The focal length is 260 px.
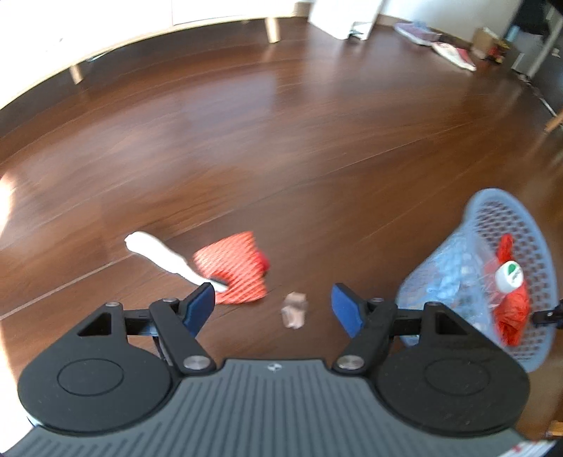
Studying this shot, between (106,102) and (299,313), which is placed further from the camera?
(106,102)

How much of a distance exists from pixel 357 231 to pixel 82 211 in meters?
0.506

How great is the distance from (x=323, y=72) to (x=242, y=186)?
489mm

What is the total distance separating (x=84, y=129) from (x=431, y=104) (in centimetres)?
104.5

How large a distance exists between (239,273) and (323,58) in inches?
29.45

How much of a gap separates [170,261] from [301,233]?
215 mm

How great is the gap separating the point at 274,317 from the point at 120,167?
39.6 centimetres

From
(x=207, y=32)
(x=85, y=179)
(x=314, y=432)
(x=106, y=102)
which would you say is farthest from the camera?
(x=207, y=32)

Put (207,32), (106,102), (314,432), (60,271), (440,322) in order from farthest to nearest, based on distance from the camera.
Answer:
(207,32) > (106,102) > (60,271) > (440,322) > (314,432)

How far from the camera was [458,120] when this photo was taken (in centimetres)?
68.8

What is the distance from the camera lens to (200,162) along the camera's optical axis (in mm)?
445

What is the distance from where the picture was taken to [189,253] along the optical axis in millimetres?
372

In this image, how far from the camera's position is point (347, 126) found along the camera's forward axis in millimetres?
547

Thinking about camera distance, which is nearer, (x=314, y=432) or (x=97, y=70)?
(x=314, y=432)

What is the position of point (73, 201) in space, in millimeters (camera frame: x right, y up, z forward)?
(-389, 54, 368)

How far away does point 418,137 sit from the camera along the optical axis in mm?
584

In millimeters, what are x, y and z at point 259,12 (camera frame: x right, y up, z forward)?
(-53, 655, 553)

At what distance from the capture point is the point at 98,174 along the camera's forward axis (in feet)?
1.315

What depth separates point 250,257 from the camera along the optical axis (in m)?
0.358

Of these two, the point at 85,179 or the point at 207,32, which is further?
the point at 207,32

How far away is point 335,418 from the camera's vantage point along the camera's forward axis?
0.137 ft

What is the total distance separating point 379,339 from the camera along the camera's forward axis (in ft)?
0.233

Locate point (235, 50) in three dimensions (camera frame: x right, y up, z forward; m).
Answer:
(-0.133, 0.566, 0.647)
